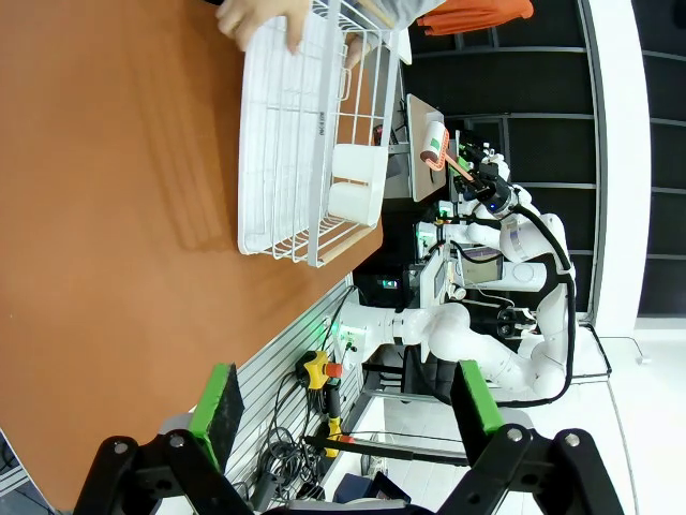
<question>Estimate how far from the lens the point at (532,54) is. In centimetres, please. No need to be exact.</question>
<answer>Around 289 centimetres</answer>
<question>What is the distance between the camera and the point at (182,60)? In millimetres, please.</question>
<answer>Around 467 millimetres</answer>
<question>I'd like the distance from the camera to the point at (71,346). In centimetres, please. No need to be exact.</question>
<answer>Around 33 centimetres</answer>
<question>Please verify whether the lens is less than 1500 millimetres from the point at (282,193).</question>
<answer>Yes</answer>
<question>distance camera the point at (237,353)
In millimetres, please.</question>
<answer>Around 598 millimetres</answer>
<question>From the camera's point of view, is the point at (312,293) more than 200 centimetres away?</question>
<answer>No</answer>
